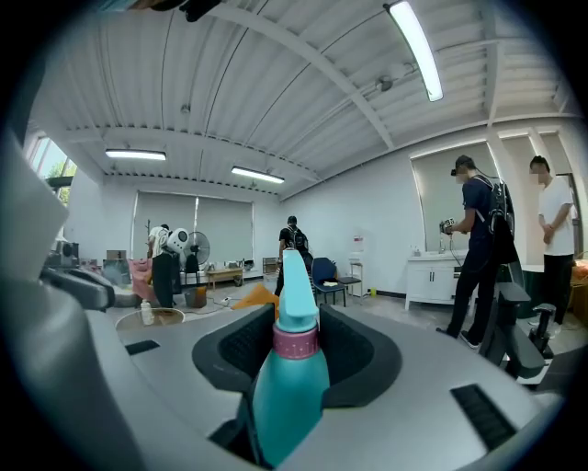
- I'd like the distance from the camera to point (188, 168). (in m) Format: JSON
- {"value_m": 2.66}
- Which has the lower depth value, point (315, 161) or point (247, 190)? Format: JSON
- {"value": "point (315, 161)"}
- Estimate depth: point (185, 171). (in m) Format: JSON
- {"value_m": 2.74}
